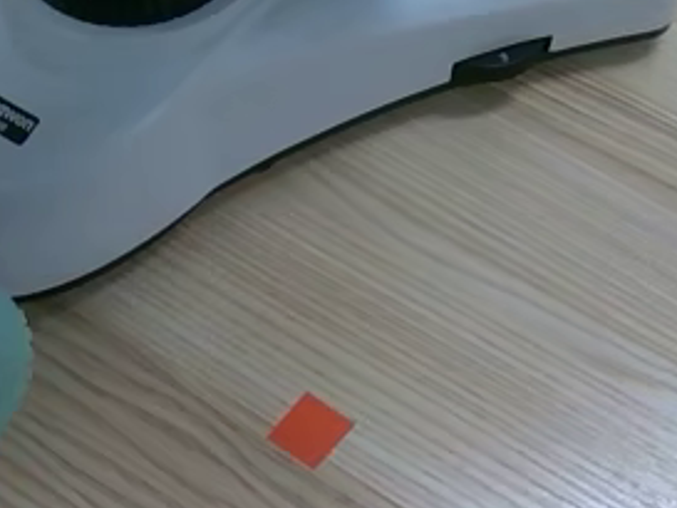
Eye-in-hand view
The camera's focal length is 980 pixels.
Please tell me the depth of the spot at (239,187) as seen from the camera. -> 0.358 m.
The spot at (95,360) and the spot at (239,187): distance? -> 0.081 m.
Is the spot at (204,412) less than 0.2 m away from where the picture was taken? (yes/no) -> No.
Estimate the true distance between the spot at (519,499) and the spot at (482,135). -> 0.146 m.
